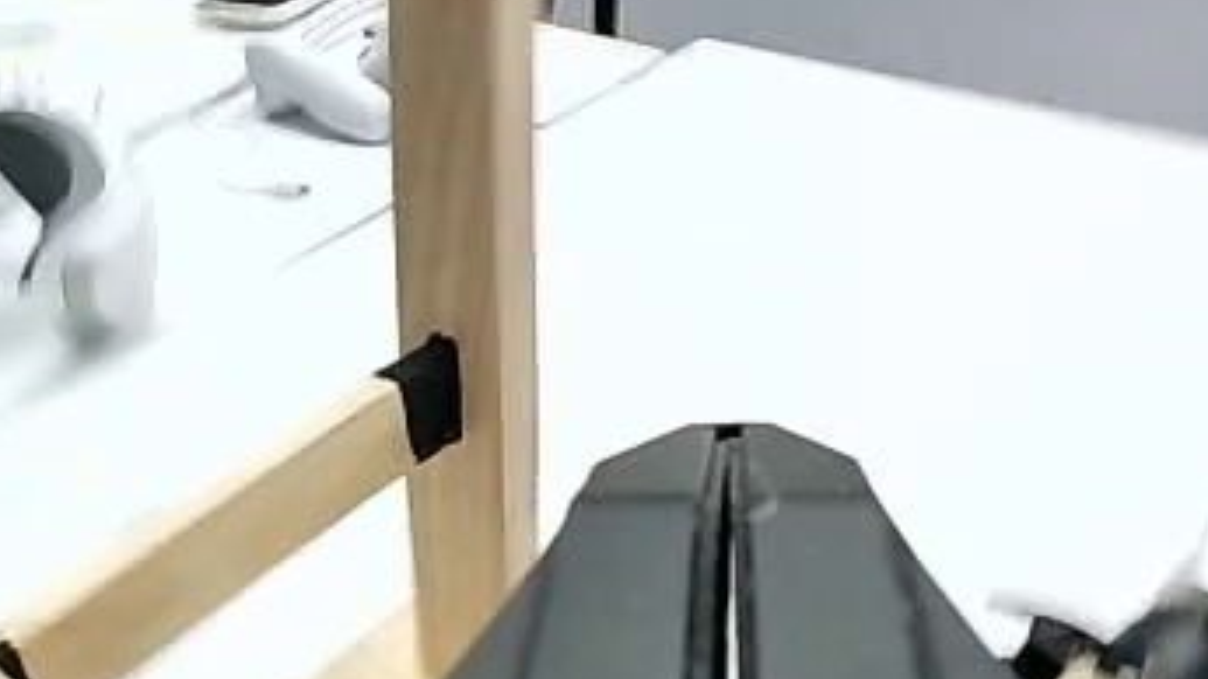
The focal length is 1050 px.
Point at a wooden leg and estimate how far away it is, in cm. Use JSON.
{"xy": [463, 1], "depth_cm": 18.3}
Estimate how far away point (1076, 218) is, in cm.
64.7
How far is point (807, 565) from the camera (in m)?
0.073
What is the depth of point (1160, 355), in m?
0.534
